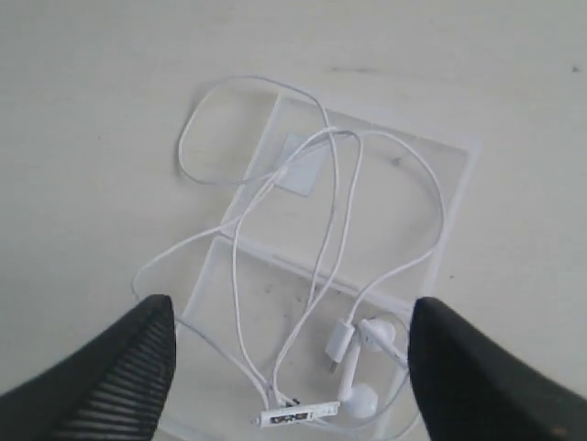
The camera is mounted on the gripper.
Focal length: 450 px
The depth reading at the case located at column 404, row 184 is 24.5 centimeters.
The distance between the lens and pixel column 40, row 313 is 25.5 centimeters.
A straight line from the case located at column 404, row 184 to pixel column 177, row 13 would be 18.7 centimeters long.
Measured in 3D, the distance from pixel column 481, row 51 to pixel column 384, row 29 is 5.7 centimeters.
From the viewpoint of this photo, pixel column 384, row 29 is 27.3 centimeters away.
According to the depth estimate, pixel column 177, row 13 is 30.1 centimeters from the camera.
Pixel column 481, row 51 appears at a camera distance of 26.0 centimeters.
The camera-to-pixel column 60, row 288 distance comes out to 25.8 centimeters.
